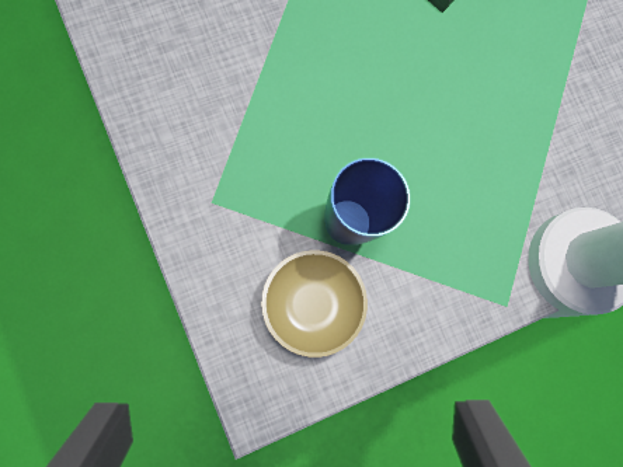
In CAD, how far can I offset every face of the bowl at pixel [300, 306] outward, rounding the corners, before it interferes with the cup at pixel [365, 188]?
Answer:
Approx. 1.1 centimetres.
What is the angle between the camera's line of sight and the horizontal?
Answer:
Approx. 77°.
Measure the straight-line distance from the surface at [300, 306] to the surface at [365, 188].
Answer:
Approx. 10.5 centimetres.
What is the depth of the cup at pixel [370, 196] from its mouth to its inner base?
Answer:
Approx. 8.3 centimetres.
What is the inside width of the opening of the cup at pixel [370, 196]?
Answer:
Approx. 5.2 centimetres.
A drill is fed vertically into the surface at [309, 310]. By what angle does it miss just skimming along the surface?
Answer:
Approx. 90°.
